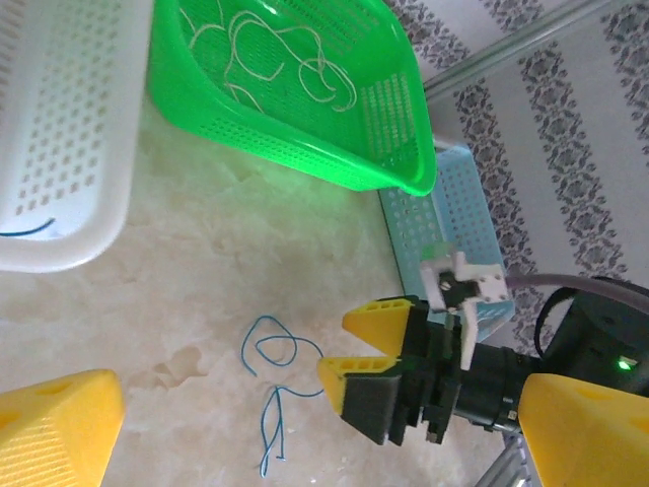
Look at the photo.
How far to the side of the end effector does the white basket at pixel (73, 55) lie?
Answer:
16.3 cm left
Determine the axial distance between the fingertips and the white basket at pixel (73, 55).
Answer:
21.7 cm
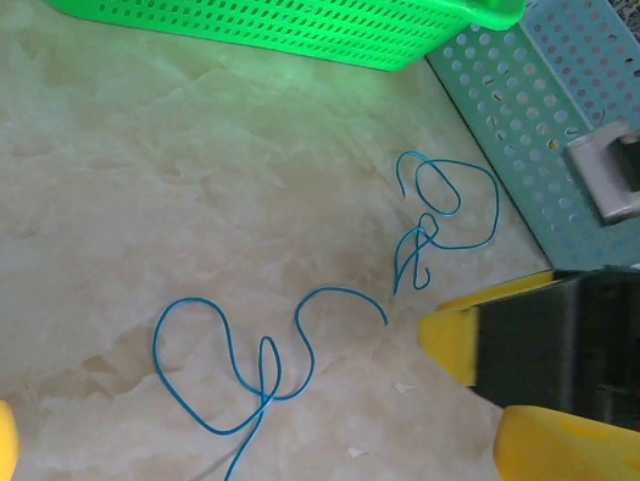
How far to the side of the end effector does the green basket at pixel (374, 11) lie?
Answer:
7.7 cm right
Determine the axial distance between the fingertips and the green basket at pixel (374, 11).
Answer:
27.8 cm
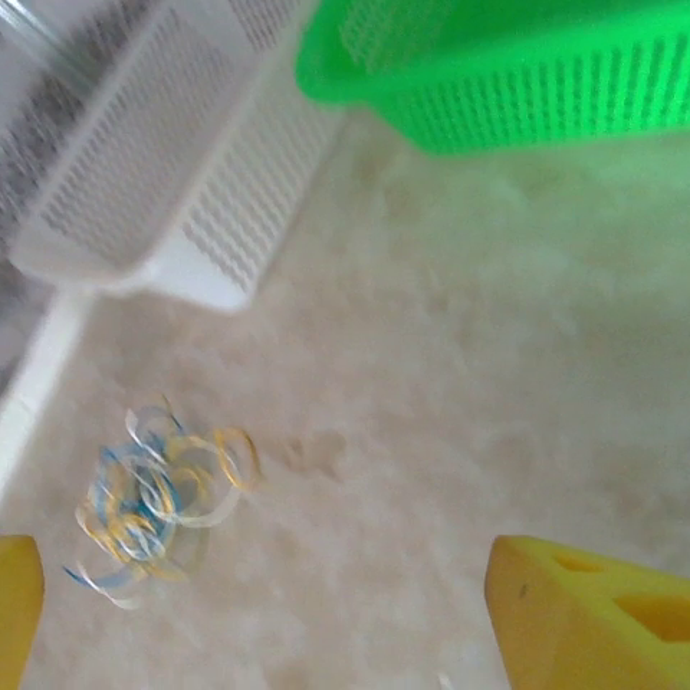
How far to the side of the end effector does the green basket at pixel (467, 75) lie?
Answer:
9.1 cm right
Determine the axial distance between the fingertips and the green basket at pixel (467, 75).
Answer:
20.6 cm
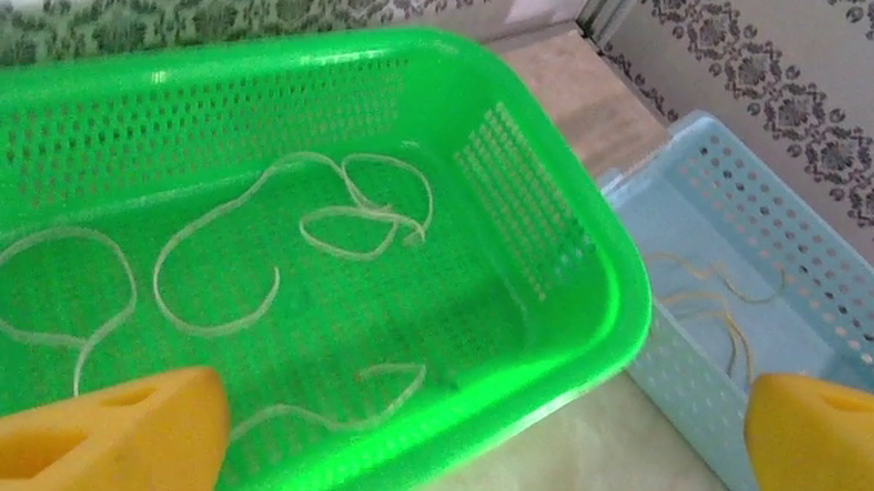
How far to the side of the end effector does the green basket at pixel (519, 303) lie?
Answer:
2.5 cm right
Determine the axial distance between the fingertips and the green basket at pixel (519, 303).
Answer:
28.8 cm
